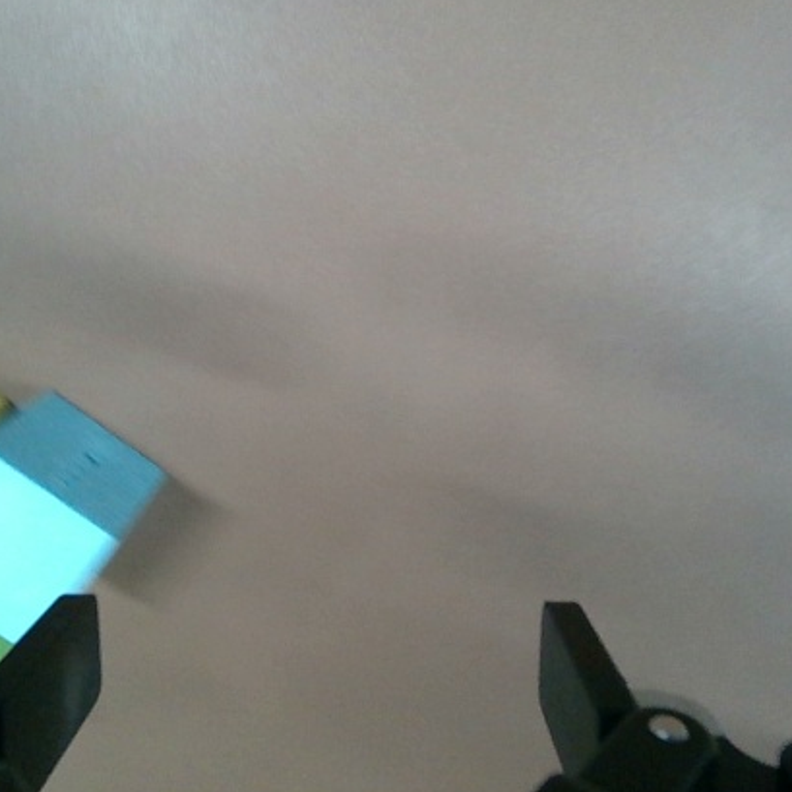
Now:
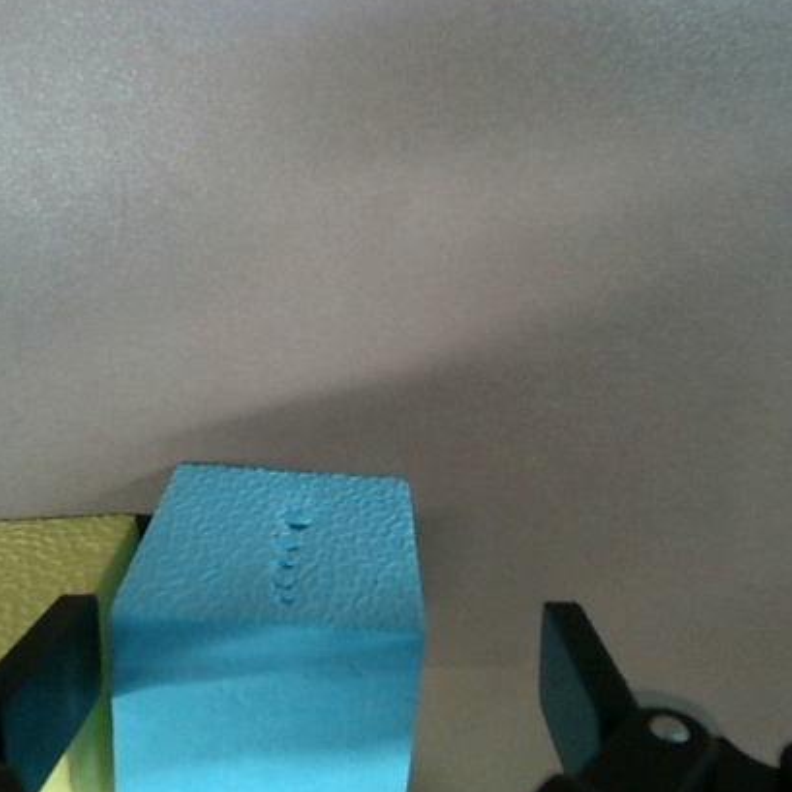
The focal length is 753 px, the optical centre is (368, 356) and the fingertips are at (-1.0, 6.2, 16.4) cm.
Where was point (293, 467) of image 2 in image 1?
[109, 428]
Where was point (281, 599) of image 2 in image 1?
[59, 486]
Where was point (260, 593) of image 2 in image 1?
[53, 478]
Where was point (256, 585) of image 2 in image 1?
[53, 473]
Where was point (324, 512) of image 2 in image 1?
[109, 460]
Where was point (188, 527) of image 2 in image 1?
[36, 426]
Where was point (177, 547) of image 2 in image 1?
[25, 432]
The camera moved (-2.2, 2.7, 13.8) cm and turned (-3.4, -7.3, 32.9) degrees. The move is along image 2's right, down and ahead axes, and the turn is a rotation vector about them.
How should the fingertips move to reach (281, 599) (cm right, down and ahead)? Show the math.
Match in image 1: (59, 486)
Lens distortion: small
Without the rotation = (59, 486) rotated by (3.4, 7.3, -32.9) degrees = (265, 552)
Disparity in y = 552 - 599 = -47 px
Pixels from centre = 552 - 356 = 196 px
Depth = (focal length · move down - pixels from centre · move ahead) / disparity = (753 · 2.7 - 196 · 13.8) / (-47) = (2033.1 - 2704.8) / (-47) = -671.7 / (-47) = 14.3 cm
Right of the camera = (x - centre x) · depth / focal length = (281 - 368) · 14.3 / 753 = -1.7 cm
Down from the camera = (y - centre y) · depth / focal length = (599 - 356) · 14.3 / 753 = 4.6 cm
Offset = (right, down, depth) - fingertips = (-1.7, 4.6, 14.3) - (-1.0, 6.2, 16.4) = (-0.7, -1.6, -2.1) cm
Is that point where the fingertips would close? maybe
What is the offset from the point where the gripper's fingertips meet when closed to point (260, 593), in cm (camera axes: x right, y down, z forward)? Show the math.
Match in image 1: (53, 478)
Lens distortion: small
Without the rotation = (53, 478) rotated by (3.4, 7.3, -32.9) degrees = (256, 549)
Disparity in y = 549 - 593 = -44 px
Pixels from centre = 549 - 356 = 193 px
Depth = (focal length · move down - pixels from centre · move ahead) / disparity = (753 · 2.7 - 193 · 13.8) / (-44) = (2033.1 - 2663.4) / (-44) = -630.3 / (-44) = 14.3 cm
Right of the camera = (x - centre x) · depth / focal length = (260 - 368) · 14.3 / 753 = -2.1 cm
Down from the camera = (y - centre y) · depth / focal length = (593 - 356) · 14.3 / 753 = 4.5 cm
Offset = (right, down, depth) - fingertips = (-2.1, 4.5, 14.3) - (-1.0, 6.2, 16.4) = (-1.1, -1.7, -2.1) cm
Is that point where the fingertips would close? no
